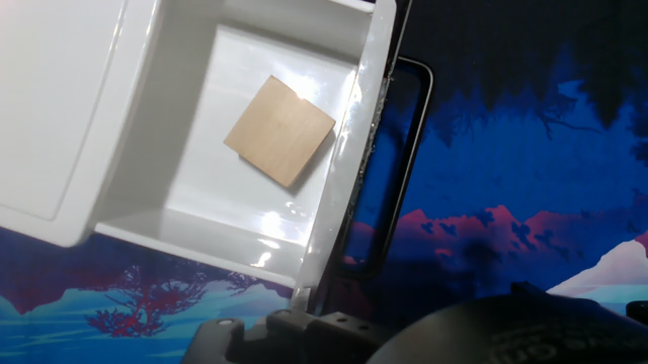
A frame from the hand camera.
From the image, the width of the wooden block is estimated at 48 mm.
